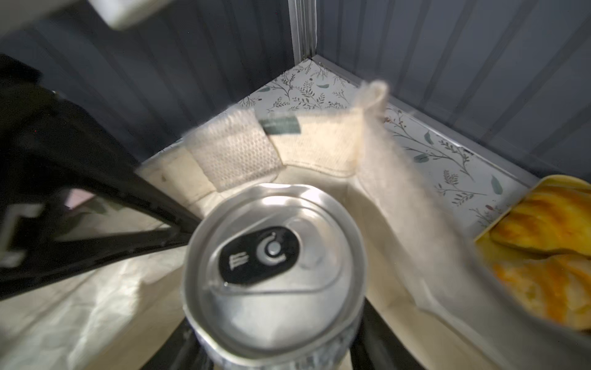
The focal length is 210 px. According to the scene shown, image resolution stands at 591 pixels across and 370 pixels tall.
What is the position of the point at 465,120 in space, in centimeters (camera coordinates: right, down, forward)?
(30.6, -9.5, 34.9)

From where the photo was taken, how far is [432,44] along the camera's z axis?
0.33 meters

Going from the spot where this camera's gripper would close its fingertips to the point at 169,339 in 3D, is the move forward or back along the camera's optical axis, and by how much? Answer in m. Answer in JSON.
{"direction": "back", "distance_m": 0.029}

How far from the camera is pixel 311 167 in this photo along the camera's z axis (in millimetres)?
99

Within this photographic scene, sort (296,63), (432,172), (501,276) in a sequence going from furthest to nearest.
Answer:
(296,63) > (432,172) > (501,276)

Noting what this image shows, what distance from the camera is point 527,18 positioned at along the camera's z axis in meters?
0.24

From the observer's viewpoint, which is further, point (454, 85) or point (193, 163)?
point (454, 85)

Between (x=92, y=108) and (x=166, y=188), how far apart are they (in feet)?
1.34

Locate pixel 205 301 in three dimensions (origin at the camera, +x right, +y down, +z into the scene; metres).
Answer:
(-0.024, 0.034, 0.062)

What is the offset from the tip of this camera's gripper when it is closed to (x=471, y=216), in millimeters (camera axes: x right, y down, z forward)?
(250, -5, 181)

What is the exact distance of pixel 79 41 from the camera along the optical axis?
0.32 meters

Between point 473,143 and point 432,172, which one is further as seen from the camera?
point 473,143

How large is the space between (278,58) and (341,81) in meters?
0.19

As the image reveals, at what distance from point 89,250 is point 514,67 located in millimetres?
458

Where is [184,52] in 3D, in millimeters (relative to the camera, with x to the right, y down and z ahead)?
(-196, -235, 407)

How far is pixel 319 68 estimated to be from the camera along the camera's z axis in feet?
1.60

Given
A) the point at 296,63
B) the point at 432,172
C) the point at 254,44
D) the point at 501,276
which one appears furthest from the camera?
the point at 296,63

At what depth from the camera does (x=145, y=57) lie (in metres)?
0.37

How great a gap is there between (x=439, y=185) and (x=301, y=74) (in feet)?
1.17

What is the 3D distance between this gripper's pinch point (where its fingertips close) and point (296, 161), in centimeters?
6.0

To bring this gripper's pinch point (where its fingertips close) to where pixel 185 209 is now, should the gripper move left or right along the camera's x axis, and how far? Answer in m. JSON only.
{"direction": "left", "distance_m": 0.057}

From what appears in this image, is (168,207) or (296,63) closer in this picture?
(168,207)

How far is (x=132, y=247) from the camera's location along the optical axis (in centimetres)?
10.8

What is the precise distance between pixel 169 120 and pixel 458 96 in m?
0.56

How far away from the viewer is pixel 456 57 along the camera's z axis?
1.021ft

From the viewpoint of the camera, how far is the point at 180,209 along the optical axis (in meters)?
0.12

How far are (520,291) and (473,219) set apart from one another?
0.10 metres
